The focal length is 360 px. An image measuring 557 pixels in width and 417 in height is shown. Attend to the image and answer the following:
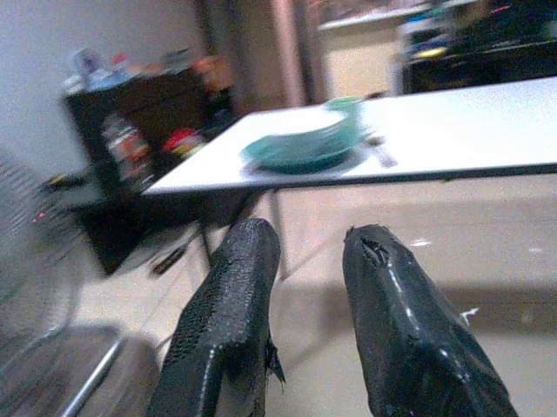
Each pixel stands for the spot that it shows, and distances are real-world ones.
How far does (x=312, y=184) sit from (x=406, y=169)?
144 mm

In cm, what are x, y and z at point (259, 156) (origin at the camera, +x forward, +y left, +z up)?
(62.8, 3.7, 9.1)

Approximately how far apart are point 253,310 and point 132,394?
578 mm

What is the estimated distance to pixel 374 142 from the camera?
681 mm

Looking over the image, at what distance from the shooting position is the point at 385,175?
0.537 m

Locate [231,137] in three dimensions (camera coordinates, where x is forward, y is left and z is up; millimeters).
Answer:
(952, 133, 190)

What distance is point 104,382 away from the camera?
0.533 meters

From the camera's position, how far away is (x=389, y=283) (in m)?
0.068

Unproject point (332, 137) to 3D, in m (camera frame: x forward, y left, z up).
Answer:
(0.605, -0.089, 0.121)

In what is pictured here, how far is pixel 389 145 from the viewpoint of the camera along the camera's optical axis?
2.145 ft

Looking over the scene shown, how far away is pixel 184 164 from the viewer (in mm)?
806

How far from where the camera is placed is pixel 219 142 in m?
0.918

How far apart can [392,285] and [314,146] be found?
536 mm

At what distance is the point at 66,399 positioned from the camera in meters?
0.532

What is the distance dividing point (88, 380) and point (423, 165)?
1.972ft

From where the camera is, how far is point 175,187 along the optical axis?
0.655 metres
